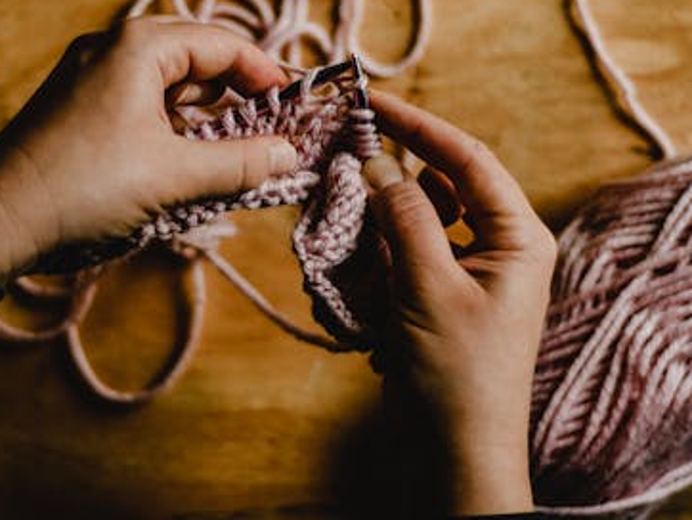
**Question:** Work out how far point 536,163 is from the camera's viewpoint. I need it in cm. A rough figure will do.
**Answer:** about 60 cm

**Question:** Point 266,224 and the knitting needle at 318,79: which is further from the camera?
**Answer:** point 266,224

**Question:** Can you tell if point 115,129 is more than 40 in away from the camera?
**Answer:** no

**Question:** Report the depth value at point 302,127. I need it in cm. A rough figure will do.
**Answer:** about 50 cm

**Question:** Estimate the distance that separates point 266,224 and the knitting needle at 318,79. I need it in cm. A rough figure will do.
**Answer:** about 13 cm

